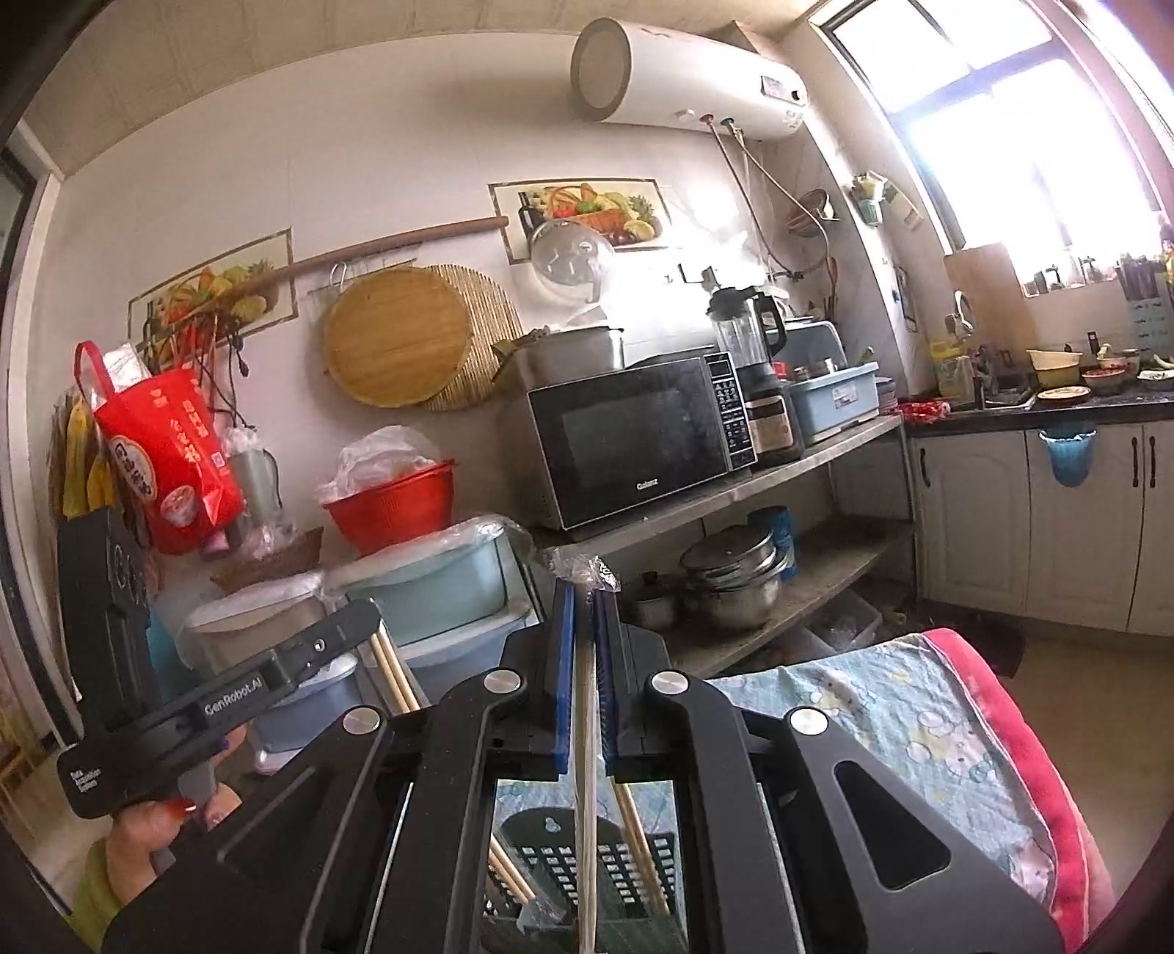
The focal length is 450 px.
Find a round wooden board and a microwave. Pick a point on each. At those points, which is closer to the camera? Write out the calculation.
Round wooden board: pixel (397, 336), depth: about 99.7 cm
Microwave: pixel (593, 448), depth: about 82.3 cm
Compare the depths: 82.3 < 99.7
Answer: microwave
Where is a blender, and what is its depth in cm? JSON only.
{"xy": [735, 312], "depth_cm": 100.2}
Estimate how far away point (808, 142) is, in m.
1.260
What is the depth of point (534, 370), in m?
0.815
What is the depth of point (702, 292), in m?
1.348
